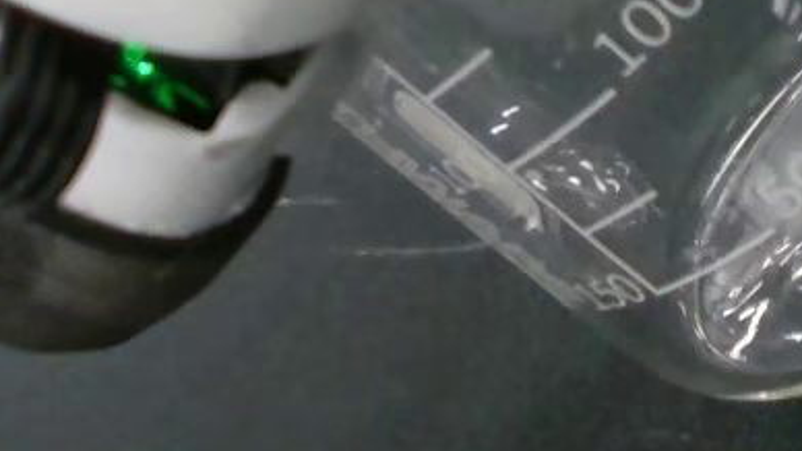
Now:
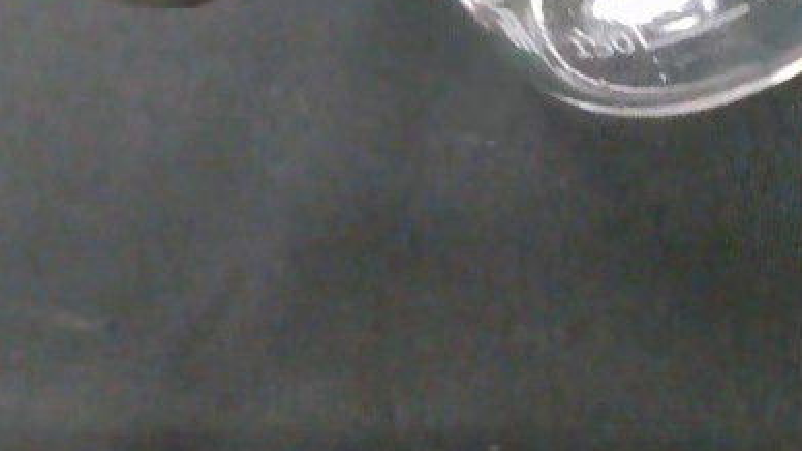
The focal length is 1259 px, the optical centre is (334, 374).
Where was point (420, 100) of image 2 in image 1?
[604, 399]
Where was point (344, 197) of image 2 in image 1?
out of view
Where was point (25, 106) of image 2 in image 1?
[216, 447]
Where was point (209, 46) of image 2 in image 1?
[392, 371]
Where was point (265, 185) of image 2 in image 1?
out of view
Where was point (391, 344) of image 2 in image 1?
out of view
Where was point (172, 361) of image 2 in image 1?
out of view
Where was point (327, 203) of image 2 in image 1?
out of view
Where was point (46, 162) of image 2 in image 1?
out of view
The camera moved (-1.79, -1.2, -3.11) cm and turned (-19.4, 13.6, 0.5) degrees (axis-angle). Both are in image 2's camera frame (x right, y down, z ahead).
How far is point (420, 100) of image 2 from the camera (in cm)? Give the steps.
In image 1: (604, 399)
Lens distortion: small
Without the rotation = (604, 399) rotated by (19.4, -13.6, -0.5) degrees = (303, -40)
Parallax in y = -40 - 100 = -140 px
Pixels from centre = -40 - 374 = -414 px
Depth = (focal length · move down - pixels from centre · move ahead) / parallax = (1259 · (-1.2) - (-414) · (-3.11)) / (-140) = (-1510.8 - 1287.54) / (-140) = -2798.34 / (-140) = 20.0 cm
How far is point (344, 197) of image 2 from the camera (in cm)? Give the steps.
In image 1: out of view, so can't triangulate
Depth by eye ≈ 20.1 cm
